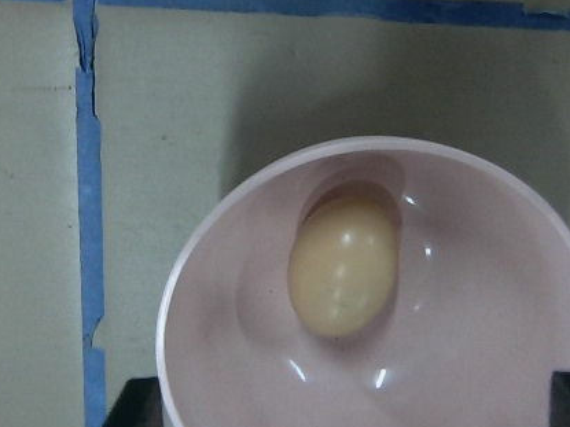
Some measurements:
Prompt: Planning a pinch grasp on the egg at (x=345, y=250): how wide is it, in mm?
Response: About 43 mm.

